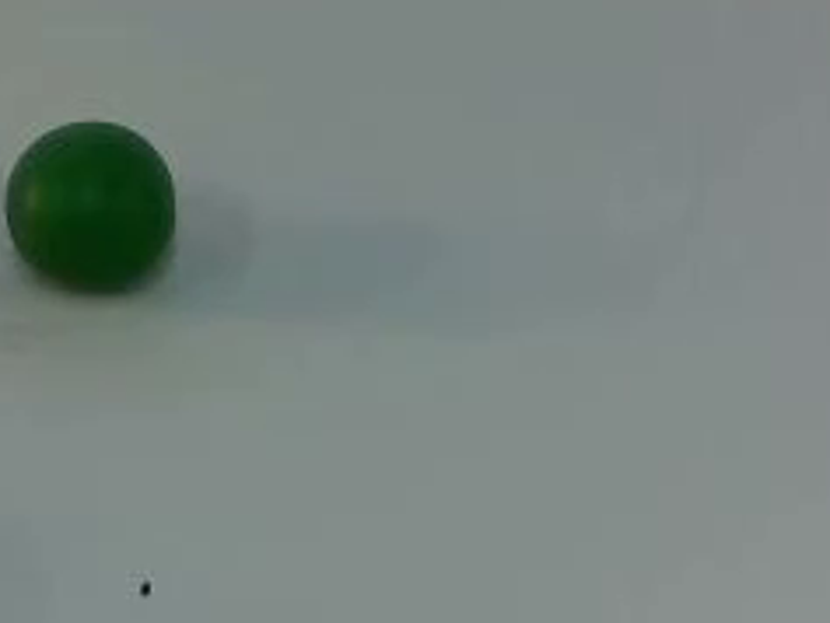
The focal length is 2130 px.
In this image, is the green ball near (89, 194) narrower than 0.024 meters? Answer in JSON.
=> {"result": false}
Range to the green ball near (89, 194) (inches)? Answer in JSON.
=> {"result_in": 21.3}
